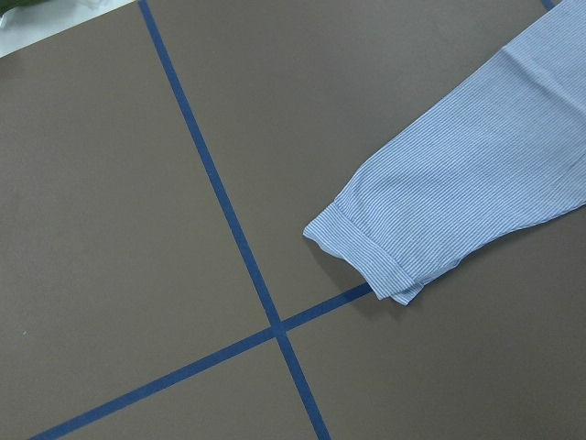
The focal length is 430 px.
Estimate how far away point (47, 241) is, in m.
0.42
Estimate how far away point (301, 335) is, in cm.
38.2
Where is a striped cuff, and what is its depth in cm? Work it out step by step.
Pixel: (332, 229)
Edges: (317, 216), (407, 301)
Size in pixels = √((407 − 317)² + (301 − 216)²) = 124 px
Physical size ≈ 11.2 cm
Depth = focal length × physical size / size in pixels = 430 × 11.2 / 124 = 38.8 cm
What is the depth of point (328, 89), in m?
0.44
